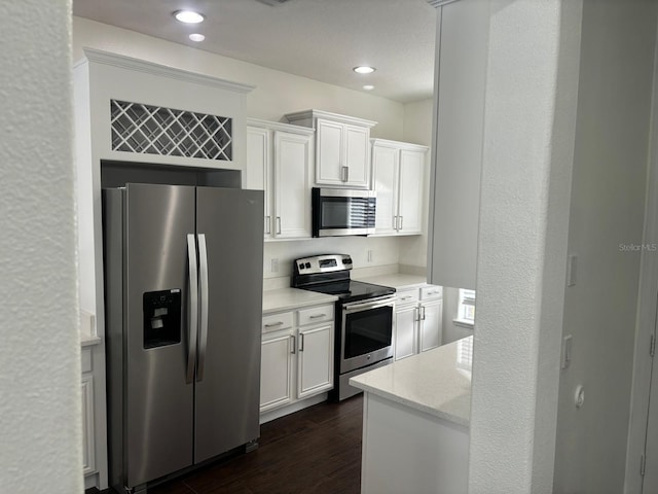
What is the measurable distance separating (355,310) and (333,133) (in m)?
1.48

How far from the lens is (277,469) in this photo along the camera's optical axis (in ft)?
10.0

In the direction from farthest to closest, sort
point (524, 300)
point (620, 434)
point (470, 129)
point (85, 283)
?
point (85, 283) → point (620, 434) → point (470, 129) → point (524, 300)

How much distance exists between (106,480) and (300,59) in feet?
10.0

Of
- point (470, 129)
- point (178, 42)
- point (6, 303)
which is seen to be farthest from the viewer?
point (178, 42)

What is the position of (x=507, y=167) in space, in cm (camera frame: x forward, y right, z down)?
(145, 51, -23)

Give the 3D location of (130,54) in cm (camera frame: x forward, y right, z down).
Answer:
(327, -128, -125)

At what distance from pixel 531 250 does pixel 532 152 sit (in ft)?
0.88

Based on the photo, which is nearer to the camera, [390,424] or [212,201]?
[390,424]

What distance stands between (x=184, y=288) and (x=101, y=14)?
1.69 meters

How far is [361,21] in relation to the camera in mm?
2947

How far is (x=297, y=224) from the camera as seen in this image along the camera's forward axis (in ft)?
13.3

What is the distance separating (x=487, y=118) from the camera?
1.49 meters

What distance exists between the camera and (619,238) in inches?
81.4

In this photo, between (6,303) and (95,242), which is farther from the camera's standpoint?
(95,242)

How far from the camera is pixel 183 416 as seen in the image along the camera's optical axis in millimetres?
2861

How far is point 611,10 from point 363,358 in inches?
123

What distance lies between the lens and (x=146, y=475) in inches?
107

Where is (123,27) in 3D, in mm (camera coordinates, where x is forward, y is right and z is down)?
(3180, -1289, -1380)

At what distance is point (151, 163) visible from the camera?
286 centimetres

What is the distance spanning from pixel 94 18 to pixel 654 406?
3.66 metres

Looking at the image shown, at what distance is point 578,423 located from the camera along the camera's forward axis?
1839 millimetres
